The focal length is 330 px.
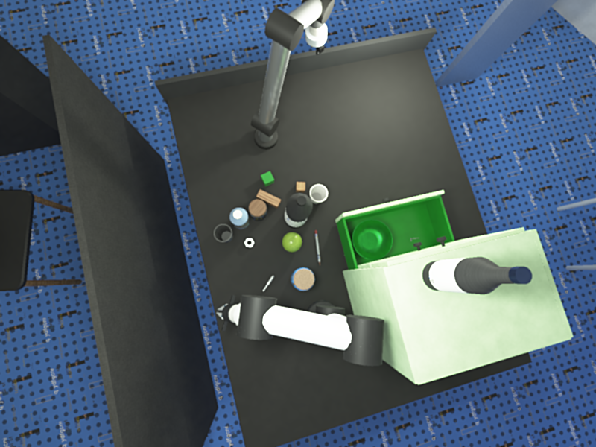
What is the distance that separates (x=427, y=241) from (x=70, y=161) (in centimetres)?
126.2

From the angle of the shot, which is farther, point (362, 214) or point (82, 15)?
point (82, 15)

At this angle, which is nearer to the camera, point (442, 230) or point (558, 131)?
point (442, 230)

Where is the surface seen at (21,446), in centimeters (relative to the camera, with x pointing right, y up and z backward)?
(-142.3, -114.7, -170.7)

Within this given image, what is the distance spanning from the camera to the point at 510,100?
2.254 metres

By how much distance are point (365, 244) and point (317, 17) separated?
812 mm

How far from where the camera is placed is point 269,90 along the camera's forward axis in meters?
1.066

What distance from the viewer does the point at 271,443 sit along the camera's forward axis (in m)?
1.209

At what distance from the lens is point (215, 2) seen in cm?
219.6

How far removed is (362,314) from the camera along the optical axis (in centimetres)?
117.3

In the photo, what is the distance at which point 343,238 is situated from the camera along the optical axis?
1.281 metres

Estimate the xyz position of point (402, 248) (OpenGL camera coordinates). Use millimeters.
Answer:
(424, -101, -1347)

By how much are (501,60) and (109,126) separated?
97.79 inches

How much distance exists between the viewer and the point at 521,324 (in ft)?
2.795

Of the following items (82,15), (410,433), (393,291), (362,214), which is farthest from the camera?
(82,15)

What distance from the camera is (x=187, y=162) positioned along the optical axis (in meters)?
1.350

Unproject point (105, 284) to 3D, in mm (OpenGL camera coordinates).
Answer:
(-537, -169, -926)

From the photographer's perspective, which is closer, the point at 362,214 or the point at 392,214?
the point at 362,214

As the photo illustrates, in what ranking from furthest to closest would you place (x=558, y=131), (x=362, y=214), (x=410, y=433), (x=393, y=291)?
(x=558, y=131) > (x=410, y=433) > (x=362, y=214) > (x=393, y=291)

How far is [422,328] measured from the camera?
2.724 ft

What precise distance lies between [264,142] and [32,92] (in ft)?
4.278

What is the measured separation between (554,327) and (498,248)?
9.52 inches

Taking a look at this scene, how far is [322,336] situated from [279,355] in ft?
1.537
